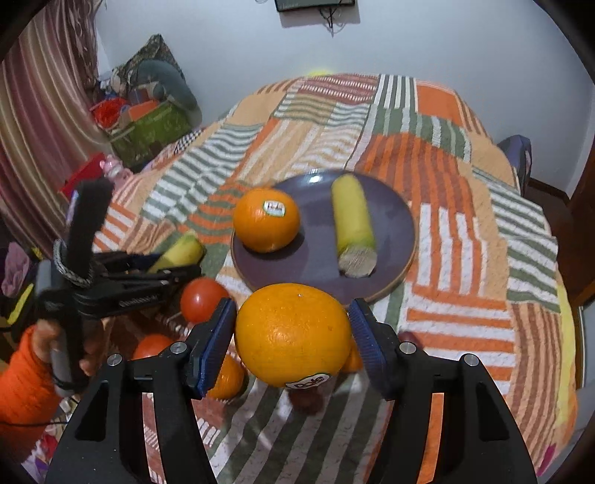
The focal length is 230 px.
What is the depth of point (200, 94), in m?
1.247
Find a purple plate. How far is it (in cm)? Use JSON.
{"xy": [308, 261], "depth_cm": 22.4}
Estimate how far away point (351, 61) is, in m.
0.897
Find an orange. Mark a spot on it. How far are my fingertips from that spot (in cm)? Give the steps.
Where the fingertips would meet: at (293, 310), depth ~ 12.9 cm
Orange: at (265, 216), depth ~ 20.5 cm
Forward = object depth - fingertip depth = 20.5 - 12.9 = 7.6 cm
Right of the fingertips ~ -2.4 cm
Down from the fingertips ~ -6.4 cm
Total distance = sqrt(forward**2 + right**2 + down**2) = sqrt(7.6**2 + (-2.4)**2 + (-6.4)**2) = 10.2 cm
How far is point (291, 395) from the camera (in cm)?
14.1
